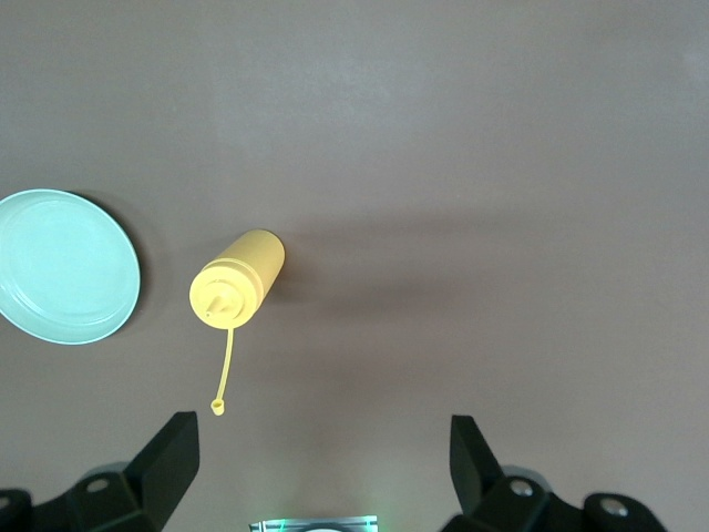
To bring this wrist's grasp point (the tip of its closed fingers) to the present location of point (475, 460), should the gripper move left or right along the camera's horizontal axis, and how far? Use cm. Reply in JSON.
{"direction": "right", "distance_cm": 4.4}

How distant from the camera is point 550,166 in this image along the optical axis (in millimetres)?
518

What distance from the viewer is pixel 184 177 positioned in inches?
20.45

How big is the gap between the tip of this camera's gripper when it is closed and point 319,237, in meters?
0.390

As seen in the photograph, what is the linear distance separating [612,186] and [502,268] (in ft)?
0.542

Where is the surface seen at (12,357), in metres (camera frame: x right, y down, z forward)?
(-0.473, 0.123, 0.584)

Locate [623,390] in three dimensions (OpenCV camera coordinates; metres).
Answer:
(0.379, 0.175, 0.605)

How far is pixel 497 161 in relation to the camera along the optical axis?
1.692 ft

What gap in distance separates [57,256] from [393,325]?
44.1 centimetres

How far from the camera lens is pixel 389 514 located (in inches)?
26.08

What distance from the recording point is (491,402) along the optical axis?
1.996ft

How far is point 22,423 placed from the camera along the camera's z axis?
0.612m

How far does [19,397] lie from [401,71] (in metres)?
0.676

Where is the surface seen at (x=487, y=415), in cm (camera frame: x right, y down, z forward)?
(18.8, 21.1, 61.4)

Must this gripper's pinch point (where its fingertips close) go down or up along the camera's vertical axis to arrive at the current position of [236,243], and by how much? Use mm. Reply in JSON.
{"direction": "up", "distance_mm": 87}

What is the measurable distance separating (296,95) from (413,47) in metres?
0.144

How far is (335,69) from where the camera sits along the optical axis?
48.7 centimetres

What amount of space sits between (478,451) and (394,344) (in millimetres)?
463

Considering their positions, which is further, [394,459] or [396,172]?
[394,459]

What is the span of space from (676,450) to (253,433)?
24.71 inches

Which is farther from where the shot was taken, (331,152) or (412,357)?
(412,357)

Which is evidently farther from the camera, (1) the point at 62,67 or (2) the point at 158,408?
(2) the point at 158,408

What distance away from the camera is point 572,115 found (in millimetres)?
502

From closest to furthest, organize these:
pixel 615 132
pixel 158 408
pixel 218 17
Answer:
1. pixel 218 17
2. pixel 615 132
3. pixel 158 408

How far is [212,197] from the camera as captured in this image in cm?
52.6

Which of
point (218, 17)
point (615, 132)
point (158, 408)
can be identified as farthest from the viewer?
point (158, 408)

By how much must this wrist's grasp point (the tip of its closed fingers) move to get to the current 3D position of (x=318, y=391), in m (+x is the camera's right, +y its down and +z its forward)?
(-0.044, 0.114, 0.437)
